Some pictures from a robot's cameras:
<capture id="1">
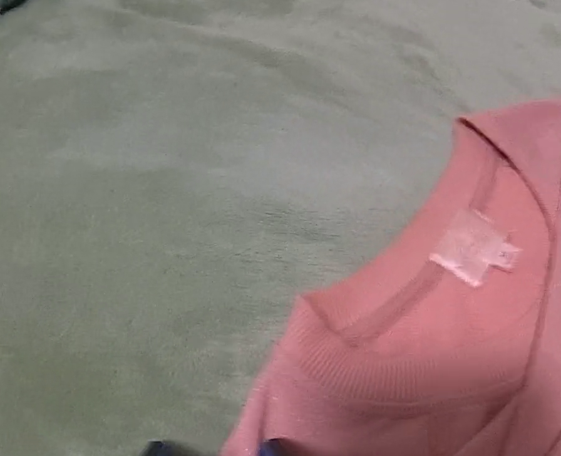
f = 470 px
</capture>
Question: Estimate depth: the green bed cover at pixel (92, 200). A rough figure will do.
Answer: 221 mm

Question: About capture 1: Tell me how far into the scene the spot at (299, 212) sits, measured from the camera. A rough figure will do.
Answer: 208 mm

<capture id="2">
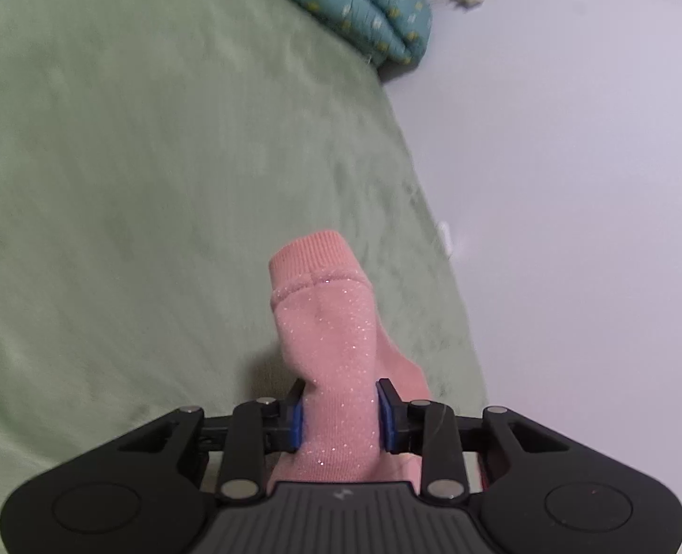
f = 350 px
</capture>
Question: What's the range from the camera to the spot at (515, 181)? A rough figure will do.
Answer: 792 mm

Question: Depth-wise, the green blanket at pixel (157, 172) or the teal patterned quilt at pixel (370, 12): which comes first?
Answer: The green blanket

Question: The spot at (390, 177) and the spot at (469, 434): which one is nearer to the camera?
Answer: The spot at (469, 434)

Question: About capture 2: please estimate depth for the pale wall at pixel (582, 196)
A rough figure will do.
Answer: 668 mm

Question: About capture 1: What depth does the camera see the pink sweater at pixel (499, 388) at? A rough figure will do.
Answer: 143 mm

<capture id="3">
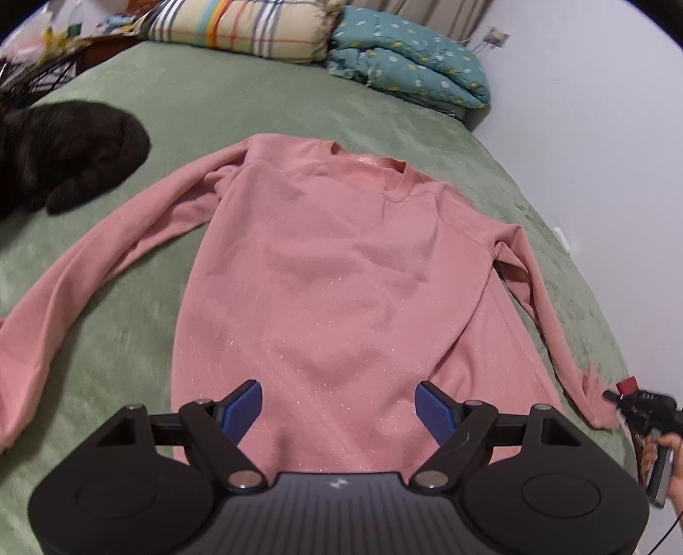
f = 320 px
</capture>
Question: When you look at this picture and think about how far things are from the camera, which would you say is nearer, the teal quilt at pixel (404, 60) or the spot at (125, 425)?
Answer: The spot at (125, 425)

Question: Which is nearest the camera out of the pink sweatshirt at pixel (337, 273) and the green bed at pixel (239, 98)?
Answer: The pink sweatshirt

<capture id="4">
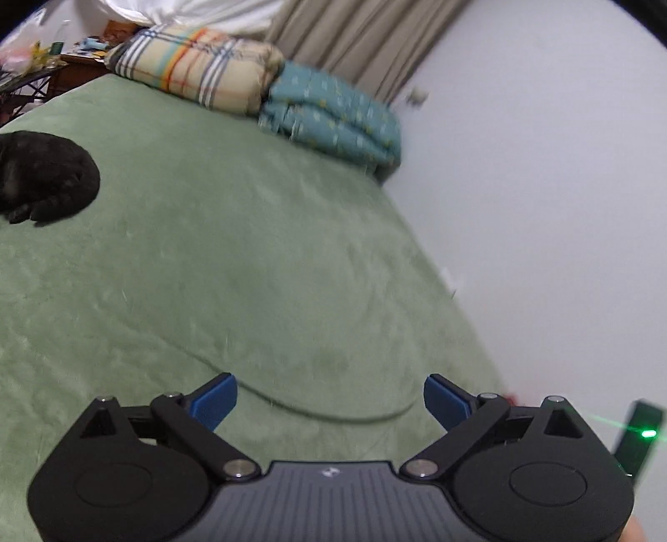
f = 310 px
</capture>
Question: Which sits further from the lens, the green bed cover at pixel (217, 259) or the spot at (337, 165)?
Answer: The spot at (337, 165)

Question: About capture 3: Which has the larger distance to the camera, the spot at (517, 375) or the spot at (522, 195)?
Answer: The spot at (522, 195)

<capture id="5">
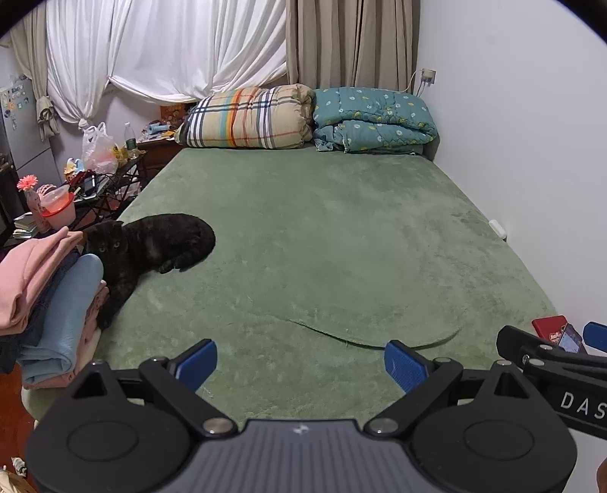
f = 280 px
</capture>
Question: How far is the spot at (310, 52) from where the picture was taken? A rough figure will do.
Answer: 1365 mm

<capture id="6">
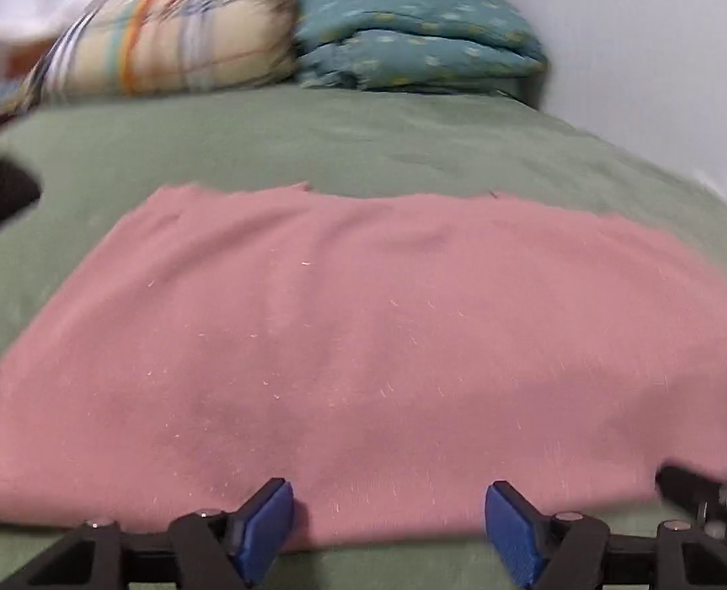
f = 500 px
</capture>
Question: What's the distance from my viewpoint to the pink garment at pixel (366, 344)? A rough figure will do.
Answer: 219 mm

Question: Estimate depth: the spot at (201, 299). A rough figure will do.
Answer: 245 mm

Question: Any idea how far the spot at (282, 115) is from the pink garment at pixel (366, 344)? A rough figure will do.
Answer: 686 mm

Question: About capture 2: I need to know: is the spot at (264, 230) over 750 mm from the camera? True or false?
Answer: False

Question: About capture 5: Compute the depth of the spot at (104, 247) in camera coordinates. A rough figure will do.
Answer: 554 mm

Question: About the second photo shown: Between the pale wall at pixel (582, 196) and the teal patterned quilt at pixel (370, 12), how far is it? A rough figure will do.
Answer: 838 mm

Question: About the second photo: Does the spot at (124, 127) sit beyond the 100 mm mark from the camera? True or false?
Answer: True

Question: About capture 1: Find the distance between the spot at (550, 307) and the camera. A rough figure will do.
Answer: 163 mm

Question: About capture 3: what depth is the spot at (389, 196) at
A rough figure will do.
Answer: 449 mm

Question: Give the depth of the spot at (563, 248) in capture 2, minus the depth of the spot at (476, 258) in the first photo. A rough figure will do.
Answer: 496 mm

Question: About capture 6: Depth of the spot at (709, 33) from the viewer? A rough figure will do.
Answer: 688 mm

